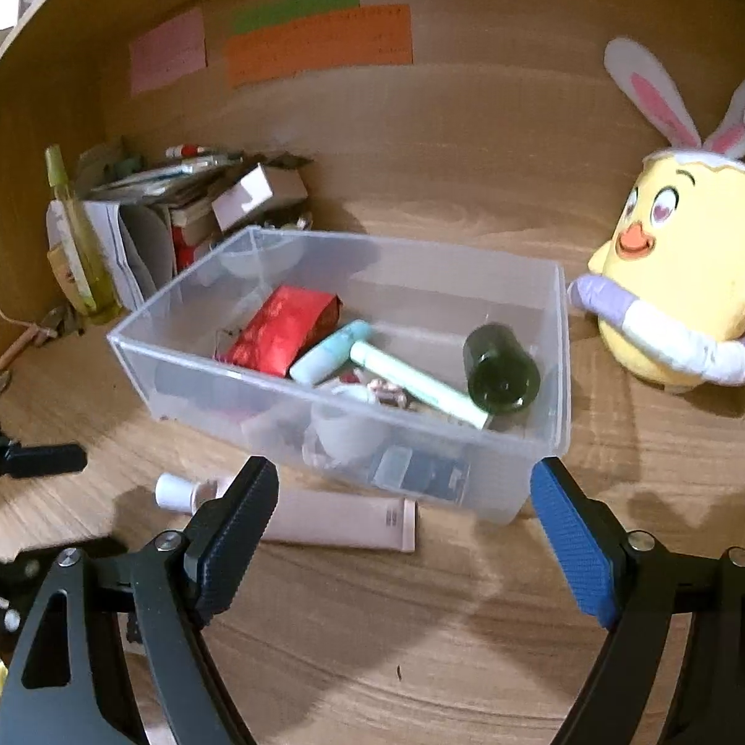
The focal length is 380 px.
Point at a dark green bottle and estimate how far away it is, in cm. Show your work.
Pixel: (502, 368)
Opposite edges: (467, 392), (524, 350)
Apparent size = √((524 - 467)² + (392 - 350)²) = 71 px
True size ≈ 3.9 cm
Depth = focal length · true size / apparent size = 380 · 3.9 / 71 = 20.9 cm
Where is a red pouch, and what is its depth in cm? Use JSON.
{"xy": [279, 337], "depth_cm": 27.5}
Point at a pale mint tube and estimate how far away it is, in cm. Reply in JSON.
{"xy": [415, 384], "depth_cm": 24.0}
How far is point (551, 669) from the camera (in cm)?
12.2
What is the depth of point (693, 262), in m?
0.17
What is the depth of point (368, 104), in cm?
30.4
